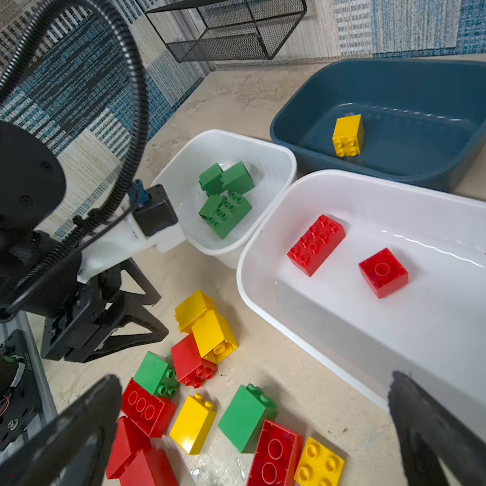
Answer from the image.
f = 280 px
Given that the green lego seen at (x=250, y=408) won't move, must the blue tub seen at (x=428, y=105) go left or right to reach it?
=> left
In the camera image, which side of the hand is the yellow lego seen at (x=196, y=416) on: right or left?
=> left
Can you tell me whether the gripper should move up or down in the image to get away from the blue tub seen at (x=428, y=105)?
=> down
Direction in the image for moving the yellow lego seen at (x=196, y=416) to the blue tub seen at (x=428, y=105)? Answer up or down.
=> up
